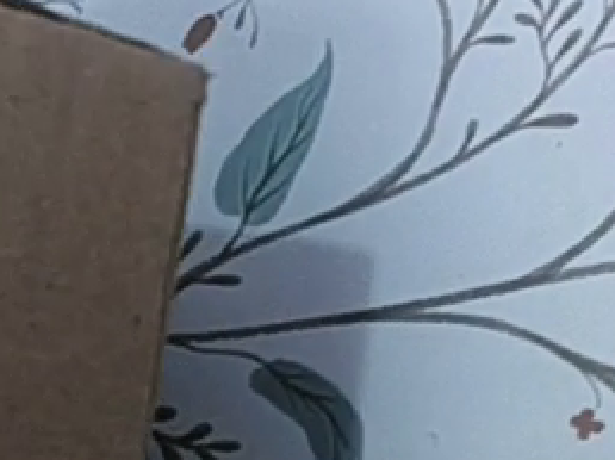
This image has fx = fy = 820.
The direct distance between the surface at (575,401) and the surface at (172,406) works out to 62mm.
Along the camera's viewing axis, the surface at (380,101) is 124mm out.
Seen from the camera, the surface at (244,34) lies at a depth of 140mm.
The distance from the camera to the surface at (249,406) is 120mm.
